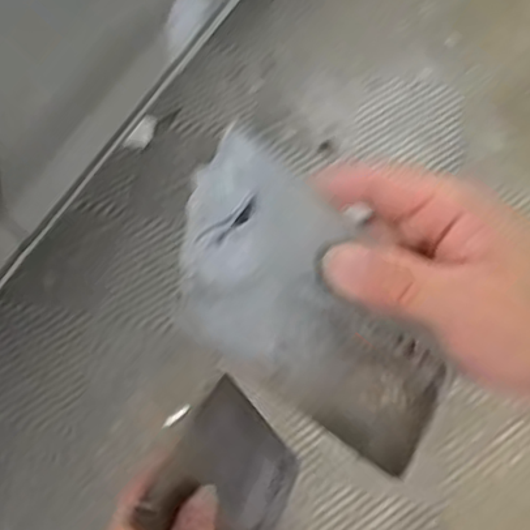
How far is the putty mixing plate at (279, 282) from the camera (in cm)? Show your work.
Edge pixels: (186, 202), (433, 413)
Physical size ≈ 11.8 cm
Apparent size = √((433 − 186)² + (413 − 202)²) = 325 px
Focal length ≈ 770 px
Depth = focal length × physical size / apparent size = 770 × 11.8 / 325 = 28.0 cm
